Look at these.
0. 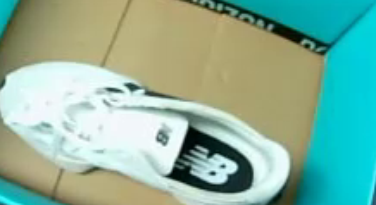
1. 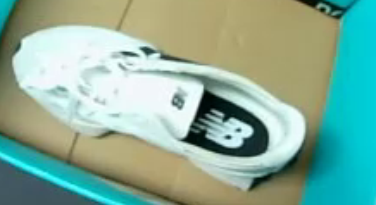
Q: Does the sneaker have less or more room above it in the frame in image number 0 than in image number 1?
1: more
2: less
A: 1
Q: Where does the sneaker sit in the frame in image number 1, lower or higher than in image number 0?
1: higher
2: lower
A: 1
